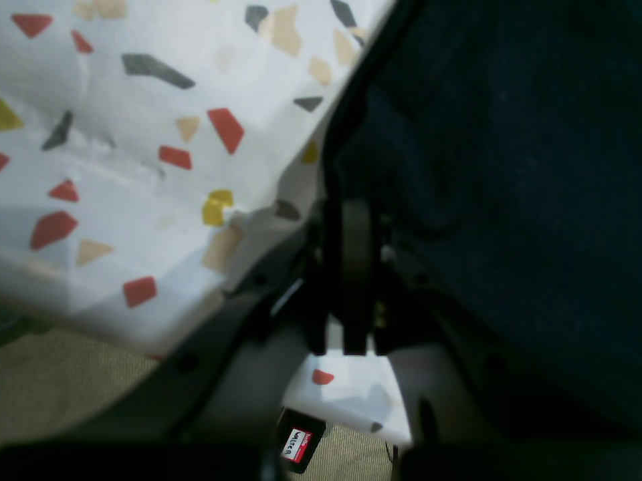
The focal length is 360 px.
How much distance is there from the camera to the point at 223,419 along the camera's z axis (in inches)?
2.46

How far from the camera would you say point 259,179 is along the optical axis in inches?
4.87

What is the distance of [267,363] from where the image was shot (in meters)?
0.08

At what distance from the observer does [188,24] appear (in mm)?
115

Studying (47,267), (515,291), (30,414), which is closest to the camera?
(47,267)

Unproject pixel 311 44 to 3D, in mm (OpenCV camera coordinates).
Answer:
(-3, -66, 123)

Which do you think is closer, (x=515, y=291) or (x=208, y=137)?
(x=208, y=137)

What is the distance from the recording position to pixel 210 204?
121mm

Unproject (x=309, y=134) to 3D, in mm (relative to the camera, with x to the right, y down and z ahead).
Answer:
(-4, -36, 125)

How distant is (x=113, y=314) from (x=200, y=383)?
0.198 ft

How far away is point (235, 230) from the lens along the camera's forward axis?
123 mm

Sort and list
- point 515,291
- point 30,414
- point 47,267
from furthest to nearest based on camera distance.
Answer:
point 30,414
point 515,291
point 47,267

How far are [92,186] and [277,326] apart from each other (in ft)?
0.24

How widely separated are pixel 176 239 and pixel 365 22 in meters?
0.10

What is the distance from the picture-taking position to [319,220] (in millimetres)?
105

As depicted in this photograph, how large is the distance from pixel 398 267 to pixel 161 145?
82 millimetres

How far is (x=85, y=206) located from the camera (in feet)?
0.36

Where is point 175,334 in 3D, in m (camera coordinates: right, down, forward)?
(-0.043, 0.028, 0.110)

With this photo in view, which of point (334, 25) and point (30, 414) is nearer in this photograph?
point (334, 25)

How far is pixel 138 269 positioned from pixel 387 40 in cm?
11.2

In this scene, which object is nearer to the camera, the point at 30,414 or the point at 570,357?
the point at 570,357

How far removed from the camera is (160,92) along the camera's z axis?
11.5 centimetres

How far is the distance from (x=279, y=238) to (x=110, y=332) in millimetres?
57
